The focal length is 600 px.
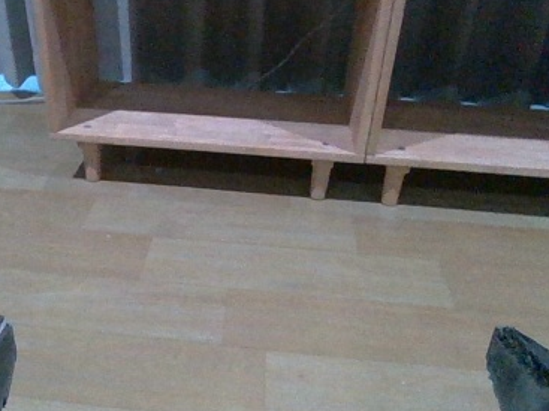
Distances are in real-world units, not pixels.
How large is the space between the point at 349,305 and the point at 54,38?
0.703 metres

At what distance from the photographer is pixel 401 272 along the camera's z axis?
101.0cm

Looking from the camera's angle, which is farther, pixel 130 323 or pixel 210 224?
pixel 210 224

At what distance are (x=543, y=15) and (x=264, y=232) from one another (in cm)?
76.3

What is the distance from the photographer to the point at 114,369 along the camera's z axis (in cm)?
76.5

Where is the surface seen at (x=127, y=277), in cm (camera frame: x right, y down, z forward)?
(-23.4, 11.5, 93.0)

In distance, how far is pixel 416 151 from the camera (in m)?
1.190

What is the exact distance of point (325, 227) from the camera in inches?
43.46

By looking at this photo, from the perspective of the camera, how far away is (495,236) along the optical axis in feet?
3.715

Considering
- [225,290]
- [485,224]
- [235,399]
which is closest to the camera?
[235,399]

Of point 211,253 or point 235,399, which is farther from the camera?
point 211,253

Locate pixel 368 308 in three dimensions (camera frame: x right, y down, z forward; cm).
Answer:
(14.0, 15.7, 92.5)

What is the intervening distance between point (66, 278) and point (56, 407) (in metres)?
0.255

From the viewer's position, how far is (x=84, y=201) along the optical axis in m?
1.107

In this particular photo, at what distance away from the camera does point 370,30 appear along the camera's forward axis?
1084 mm

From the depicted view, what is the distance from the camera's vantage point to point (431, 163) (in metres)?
1.165

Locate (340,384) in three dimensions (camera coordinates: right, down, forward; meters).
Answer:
(0.084, 0.234, 0.788)

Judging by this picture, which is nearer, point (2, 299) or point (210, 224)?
point (2, 299)

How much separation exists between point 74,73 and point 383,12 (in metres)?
0.602

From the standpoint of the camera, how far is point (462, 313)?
0.941 metres

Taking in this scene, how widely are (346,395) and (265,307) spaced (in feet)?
0.618

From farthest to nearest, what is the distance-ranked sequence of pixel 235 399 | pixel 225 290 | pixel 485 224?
pixel 485 224 → pixel 225 290 → pixel 235 399

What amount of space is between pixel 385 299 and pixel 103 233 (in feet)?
1.587
